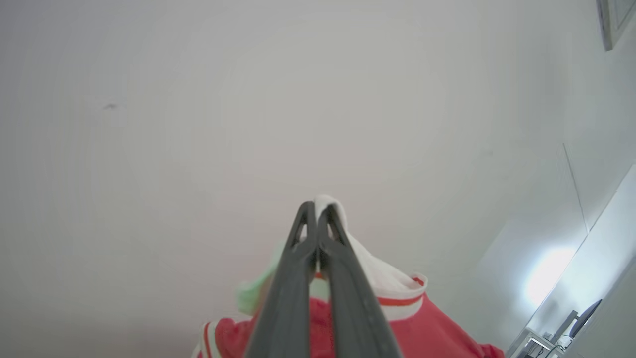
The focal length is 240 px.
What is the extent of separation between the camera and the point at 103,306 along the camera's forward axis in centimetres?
28.9

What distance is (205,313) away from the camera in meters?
0.328

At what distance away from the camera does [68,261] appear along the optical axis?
0.906 feet

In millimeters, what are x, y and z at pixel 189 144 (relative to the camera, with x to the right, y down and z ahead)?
(-152, -28, 291)

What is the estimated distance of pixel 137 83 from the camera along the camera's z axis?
267 mm

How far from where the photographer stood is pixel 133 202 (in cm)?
29.4

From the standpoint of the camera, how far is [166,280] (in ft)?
0.986

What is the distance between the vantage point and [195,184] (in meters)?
0.298

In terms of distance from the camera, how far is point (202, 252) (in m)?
0.312

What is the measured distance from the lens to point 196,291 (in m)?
0.318

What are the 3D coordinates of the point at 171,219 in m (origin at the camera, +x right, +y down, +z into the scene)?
(-0.178, 0.062, 0.297)

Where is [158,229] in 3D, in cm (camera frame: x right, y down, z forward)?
(-19.5, 7.5, 29.7)
